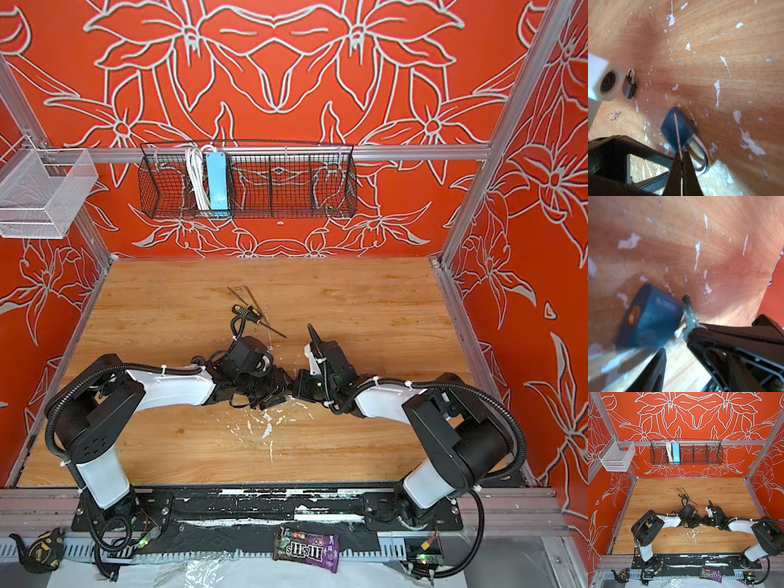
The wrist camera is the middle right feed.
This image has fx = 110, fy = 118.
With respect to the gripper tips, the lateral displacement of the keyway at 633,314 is 3.4cm left.
